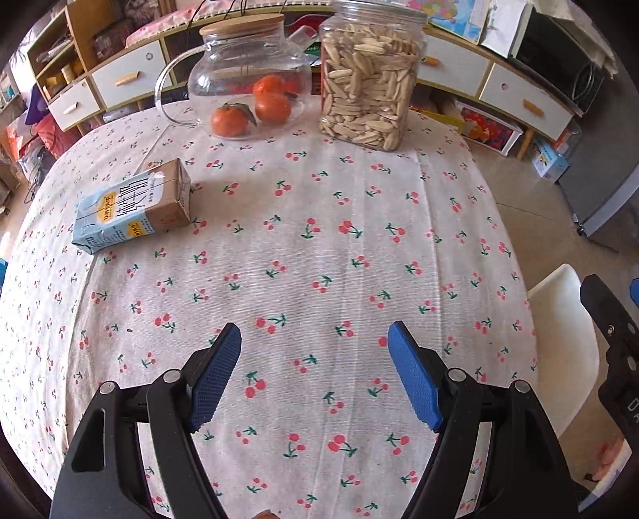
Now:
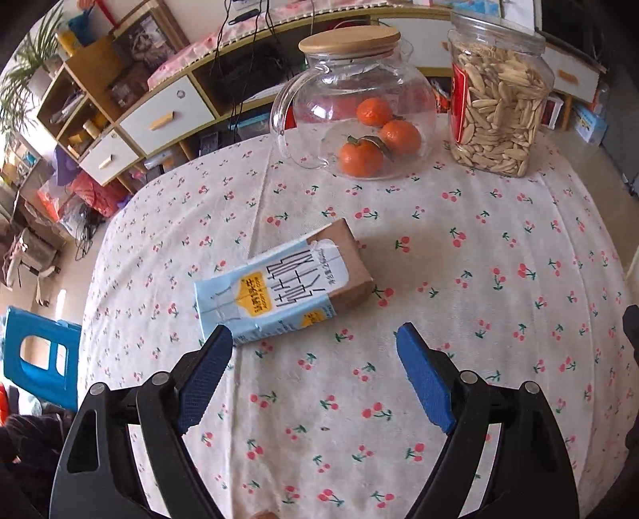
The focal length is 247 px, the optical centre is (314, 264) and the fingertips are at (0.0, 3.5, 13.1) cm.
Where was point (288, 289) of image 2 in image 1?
[125, 205]
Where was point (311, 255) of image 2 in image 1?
[147, 182]
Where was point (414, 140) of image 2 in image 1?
[281, 110]
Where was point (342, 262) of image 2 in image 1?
[162, 188]
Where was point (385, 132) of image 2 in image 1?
[257, 102]
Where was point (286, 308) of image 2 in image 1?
[119, 217]
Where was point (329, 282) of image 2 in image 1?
[149, 201]
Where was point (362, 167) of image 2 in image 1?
[226, 127]
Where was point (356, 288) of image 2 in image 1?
[164, 207]
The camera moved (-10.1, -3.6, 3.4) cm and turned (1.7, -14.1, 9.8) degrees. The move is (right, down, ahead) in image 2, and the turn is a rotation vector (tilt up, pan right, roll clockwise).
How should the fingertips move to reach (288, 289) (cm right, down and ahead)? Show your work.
Match in image 1: (125, 205)
Lens distortion: too large to triangulate
Depth by eye: about 15.4 cm
Right of the camera = (x - centre x) * depth / focal length = (288 - 314) * 15.4 / 247 = -1.6 cm
Down from the camera = (y - centre y) * depth / focal length = (289 - 264) * 15.4 / 247 = 1.6 cm
Offset = (right, down, depth) - fingertips = (-1.6, 1.6, 15.4) - (0.0, 3.5, 13.1) = (-1.6, -1.9, 2.3) cm
Between the fingers? no
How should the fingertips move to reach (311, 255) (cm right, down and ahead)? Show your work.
Match in image 1: (147, 182)
Lens distortion: too large to triangulate
Depth by eye: about 15.8 cm
Right of the camera = (x - centre x) * depth / focal length = (311 - 314) * 15.8 / 247 = -0.2 cm
Down from the camera = (y - centre y) * depth / focal length = (255 - 264) * 15.8 / 247 = -0.6 cm
Offset = (right, down, depth) - fingertips = (-0.2, -0.6, 15.8) - (0.0, 3.5, 13.1) = (-0.2, -4.1, 2.7) cm
Between the fingers? no
